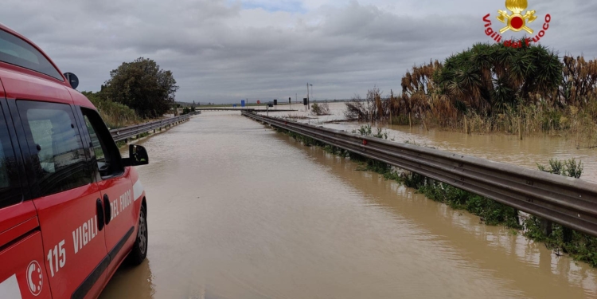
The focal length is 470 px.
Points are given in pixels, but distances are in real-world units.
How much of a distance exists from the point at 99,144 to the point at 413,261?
348 cm

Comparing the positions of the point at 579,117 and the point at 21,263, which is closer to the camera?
the point at 21,263

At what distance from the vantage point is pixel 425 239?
5.92 metres

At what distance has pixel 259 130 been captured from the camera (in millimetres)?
31750

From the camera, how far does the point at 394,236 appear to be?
239 inches

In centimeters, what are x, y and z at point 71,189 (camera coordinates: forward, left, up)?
(313, 153, -27)

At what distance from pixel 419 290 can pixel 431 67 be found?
3006 centimetres

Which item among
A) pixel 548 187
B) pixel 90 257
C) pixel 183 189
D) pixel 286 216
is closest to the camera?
pixel 90 257

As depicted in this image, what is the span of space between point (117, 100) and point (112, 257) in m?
49.7

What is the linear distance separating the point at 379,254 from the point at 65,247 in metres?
3.43

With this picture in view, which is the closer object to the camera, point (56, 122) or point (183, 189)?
point (56, 122)

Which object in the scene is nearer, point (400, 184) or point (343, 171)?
point (400, 184)

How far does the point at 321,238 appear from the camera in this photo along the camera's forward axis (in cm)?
600

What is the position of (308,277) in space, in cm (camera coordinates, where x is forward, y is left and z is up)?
(461, -10, -127)

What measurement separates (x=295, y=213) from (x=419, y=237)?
82.9 inches

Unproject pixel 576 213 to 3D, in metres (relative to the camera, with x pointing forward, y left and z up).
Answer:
(4.80, -2.86, -0.65)

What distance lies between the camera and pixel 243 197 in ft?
28.5

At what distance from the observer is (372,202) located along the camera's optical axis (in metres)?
8.21

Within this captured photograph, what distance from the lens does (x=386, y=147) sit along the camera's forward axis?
1084cm

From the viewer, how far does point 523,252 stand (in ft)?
17.3

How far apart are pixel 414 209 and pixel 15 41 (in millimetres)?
6097

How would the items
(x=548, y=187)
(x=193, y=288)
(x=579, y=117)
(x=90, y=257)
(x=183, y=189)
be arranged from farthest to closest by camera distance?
(x=579, y=117), (x=183, y=189), (x=548, y=187), (x=193, y=288), (x=90, y=257)

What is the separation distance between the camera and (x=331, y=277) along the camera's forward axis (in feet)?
15.1
